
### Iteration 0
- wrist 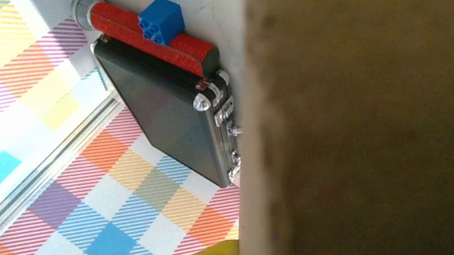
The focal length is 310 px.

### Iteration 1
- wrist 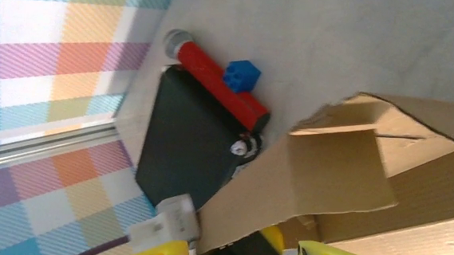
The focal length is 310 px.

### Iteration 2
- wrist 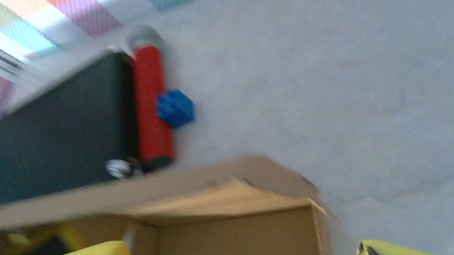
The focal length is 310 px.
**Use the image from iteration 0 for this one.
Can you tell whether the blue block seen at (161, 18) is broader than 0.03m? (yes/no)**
yes

